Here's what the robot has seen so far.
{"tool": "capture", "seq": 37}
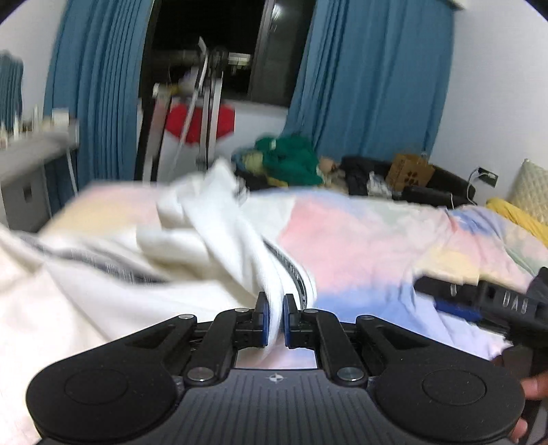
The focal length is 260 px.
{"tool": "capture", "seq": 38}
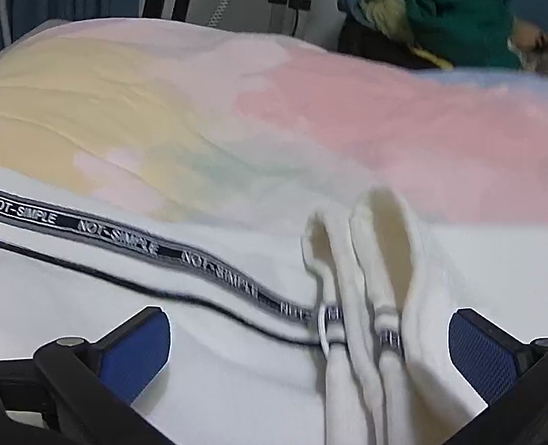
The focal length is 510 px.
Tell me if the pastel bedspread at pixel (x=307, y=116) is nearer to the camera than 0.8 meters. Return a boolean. true
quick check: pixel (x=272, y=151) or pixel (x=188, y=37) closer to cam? pixel (x=272, y=151)
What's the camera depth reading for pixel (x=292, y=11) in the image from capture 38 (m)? 1.20 meters
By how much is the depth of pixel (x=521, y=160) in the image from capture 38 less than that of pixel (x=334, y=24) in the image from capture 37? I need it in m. 0.84 meters
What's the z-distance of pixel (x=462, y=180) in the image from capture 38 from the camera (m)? 0.46 meters
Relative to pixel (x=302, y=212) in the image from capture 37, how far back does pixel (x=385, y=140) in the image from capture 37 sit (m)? 1.29 meters
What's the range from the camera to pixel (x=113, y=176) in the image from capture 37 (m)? 1.59 meters
